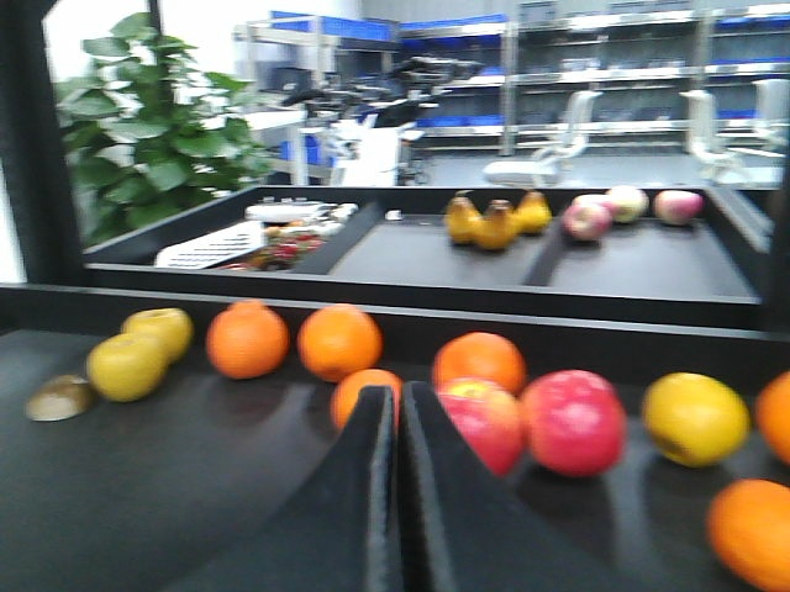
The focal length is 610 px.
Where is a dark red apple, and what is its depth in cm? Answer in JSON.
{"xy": [572, 410], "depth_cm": 52.2}
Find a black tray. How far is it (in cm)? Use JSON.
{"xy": [651, 271], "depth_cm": 107.5}
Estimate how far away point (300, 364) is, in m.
0.805
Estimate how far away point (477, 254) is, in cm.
121.7
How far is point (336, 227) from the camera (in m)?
1.359
